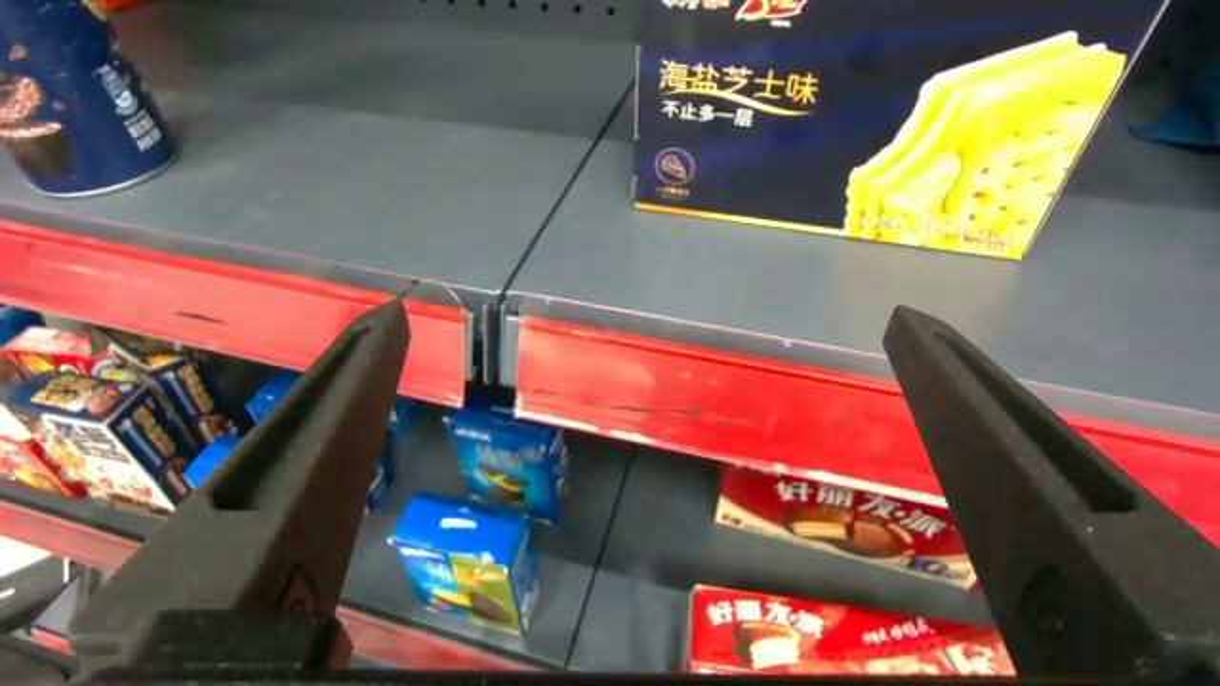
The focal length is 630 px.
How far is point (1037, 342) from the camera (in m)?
0.233
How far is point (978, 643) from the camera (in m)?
0.450
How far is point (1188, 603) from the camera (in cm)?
6.5
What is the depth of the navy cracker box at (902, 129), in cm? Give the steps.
Real size ~ 17.6 cm
Edges: (637, 129), (1091, 129)
Size in pixels = 1091 - 637 = 454 px
Depth = focal length * real size / size in pixels = 630 * 17.6 / 454 = 24.4 cm
